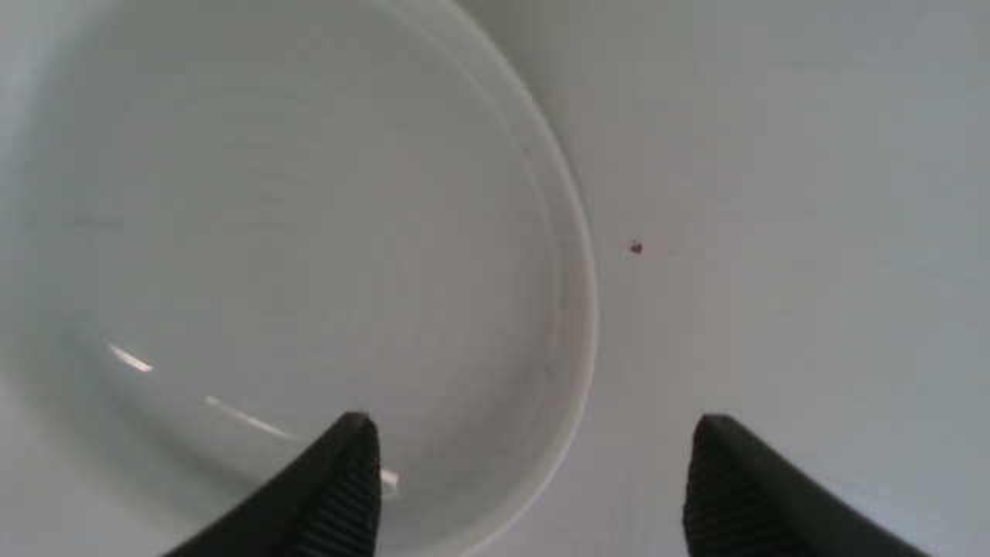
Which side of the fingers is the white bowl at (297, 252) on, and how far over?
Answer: Left 0.064 meters.
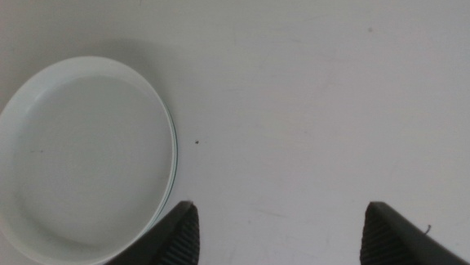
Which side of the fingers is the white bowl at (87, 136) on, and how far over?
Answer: Left 0.183 meters.
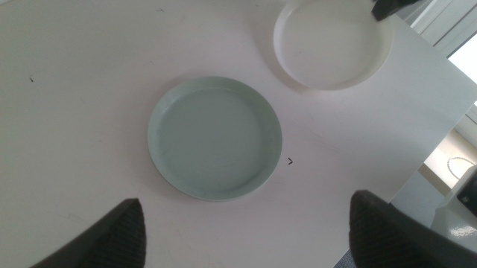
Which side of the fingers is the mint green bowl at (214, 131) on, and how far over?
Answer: Left 0.039 meters.
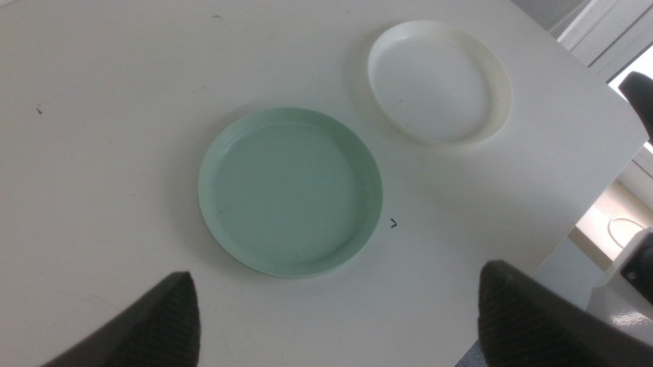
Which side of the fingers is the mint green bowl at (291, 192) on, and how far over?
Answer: Left 0.041 meters.
